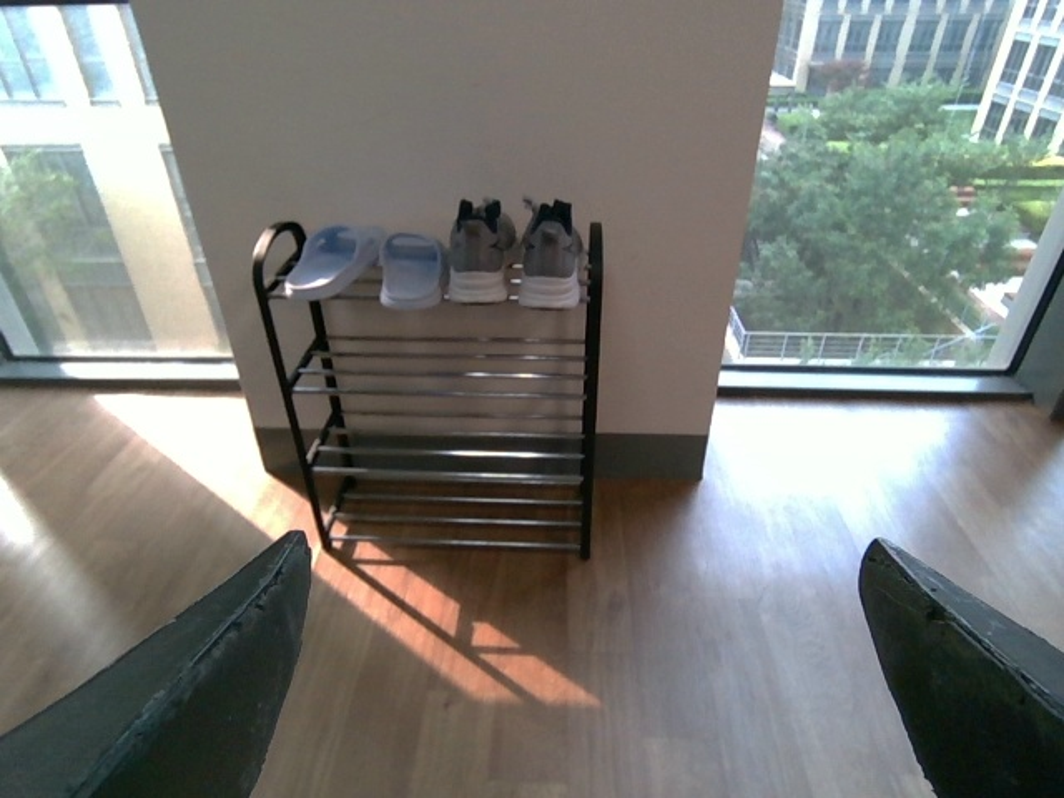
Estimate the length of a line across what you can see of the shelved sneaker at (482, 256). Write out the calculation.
Actual size ≈ 14.2 cm
Endpoints: (482, 203), (482, 303)
Apparent size = 303 - 203 = 100 px
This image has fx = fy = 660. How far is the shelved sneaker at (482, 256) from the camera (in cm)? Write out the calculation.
Depth = focal length · actual size / apparent size = 660 · 14.2 / 100 = 93.7 cm
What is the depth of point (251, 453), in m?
1.400
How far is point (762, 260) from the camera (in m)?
1.558
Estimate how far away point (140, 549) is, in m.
1.158
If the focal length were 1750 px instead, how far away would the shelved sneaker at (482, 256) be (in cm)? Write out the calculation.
Depth = focal length · actual size / apparent size = 1750 · 14.2 / 100 = 248.5 cm
